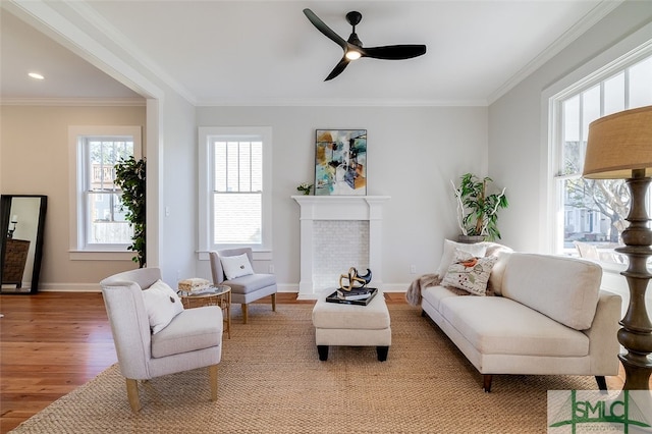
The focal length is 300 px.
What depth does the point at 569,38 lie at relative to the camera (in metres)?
2.72

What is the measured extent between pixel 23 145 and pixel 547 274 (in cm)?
644

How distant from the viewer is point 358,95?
4.17 m

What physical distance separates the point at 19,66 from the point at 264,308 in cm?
388

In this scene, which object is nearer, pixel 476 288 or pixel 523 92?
pixel 476 288

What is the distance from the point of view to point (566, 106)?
2.93 metres

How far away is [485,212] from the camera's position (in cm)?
398

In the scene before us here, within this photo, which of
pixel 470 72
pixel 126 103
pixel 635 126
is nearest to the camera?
pixel 635 126

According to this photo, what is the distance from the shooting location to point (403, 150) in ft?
14.5

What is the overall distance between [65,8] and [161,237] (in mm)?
2186

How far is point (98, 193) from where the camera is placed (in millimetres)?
4391

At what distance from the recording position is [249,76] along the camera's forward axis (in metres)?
3.63

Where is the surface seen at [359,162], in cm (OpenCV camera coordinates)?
(48, -79, 436)

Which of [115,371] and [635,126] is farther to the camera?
[115,371]

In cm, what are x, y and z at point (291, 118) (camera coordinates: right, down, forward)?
(-50, -144, 439)

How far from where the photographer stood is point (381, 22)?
2.57 metres

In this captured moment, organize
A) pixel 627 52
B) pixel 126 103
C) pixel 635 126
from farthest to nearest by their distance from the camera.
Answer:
1. pixel 126 103
2. pixel 627 52
3. pixel 635 126

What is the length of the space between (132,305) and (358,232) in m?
3.17

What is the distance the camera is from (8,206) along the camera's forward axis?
4.25 m

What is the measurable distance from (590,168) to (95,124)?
5.54 metres

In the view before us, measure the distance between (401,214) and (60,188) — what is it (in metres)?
4.95

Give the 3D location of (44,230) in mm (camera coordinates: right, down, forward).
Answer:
(-4037, 197, 4297)

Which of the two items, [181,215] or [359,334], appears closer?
[359,334]
